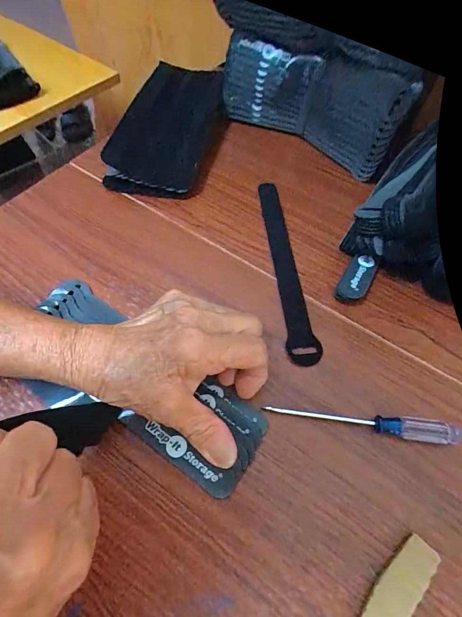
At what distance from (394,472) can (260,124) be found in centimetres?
37.5

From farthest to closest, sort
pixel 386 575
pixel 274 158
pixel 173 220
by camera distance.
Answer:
1. pixel 274 158
2. pixel 173 220
3. pixel 386 575

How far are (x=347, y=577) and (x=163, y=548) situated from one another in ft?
0.34

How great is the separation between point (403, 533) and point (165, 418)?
154mm

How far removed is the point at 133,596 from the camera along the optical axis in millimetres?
180

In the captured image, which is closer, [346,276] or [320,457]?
[320,457]

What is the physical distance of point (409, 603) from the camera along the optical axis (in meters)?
0.17

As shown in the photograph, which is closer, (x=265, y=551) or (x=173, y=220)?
(x=265, y=551)

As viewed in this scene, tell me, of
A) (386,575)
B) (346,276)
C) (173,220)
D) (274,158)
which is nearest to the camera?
(386,575)

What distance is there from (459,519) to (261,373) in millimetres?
144

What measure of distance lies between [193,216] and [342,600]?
300mm

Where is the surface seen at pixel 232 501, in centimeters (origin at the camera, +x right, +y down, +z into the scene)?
(0.1, 11.8, 20.1)

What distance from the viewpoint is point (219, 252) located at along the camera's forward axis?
298 mm

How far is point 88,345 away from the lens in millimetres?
195

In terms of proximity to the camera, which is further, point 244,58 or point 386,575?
point 244,58

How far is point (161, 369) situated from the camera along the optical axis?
188mm

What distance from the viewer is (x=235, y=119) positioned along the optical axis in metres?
0.40

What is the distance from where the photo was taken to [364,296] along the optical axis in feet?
0.88

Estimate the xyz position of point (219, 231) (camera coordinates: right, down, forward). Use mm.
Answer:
(-10, -72, 308)

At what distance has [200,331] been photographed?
7.67 inches

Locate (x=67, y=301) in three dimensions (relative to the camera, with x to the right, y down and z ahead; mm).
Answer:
(-135, -6, 271)

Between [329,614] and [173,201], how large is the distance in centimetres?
33.0

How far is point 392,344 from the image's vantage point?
0.26 meters
